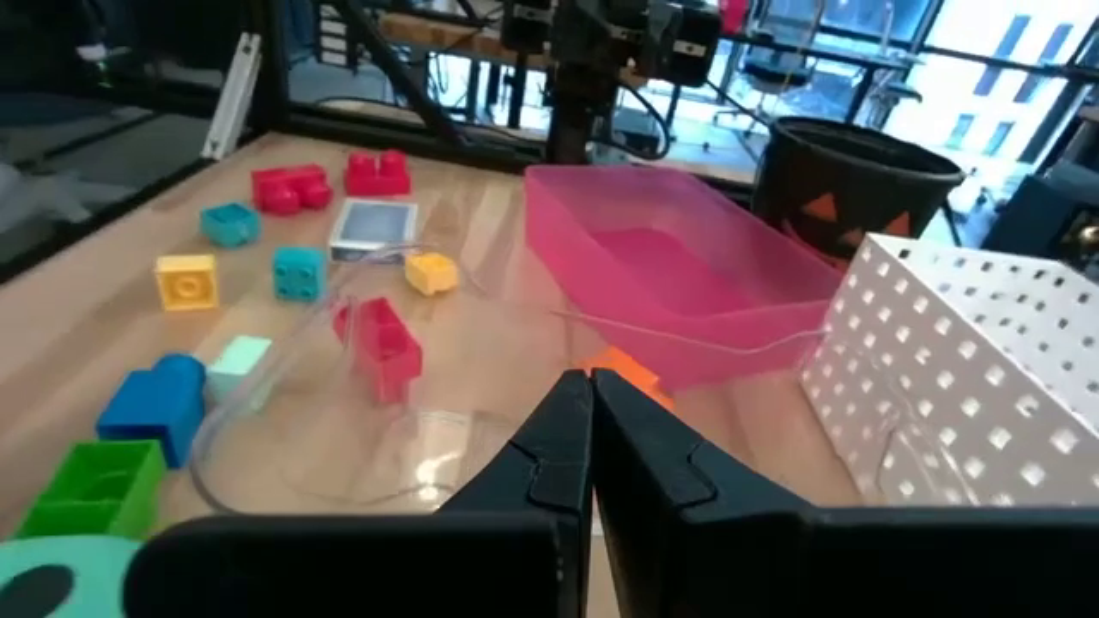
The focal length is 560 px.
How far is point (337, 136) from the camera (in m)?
0.68
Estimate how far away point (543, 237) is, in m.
0.51
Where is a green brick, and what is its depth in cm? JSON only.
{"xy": [97, 500], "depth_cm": 22.2}
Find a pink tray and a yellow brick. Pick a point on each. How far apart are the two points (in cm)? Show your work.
Pink tray: pixel (670, 265), depth ≈ 55.4 cm
Yellow brick: pixel (184, 272), depth ≈ 36.0 cm
Offset across the image ≈ 35.8 cm
Depth offset = 55.4 - 36.0 = 19.4 cm
Distance = √(offset across the image² + depth offset²) = √(35.8² + 19.4²) = 40.7 cm
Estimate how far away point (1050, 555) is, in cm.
3.6
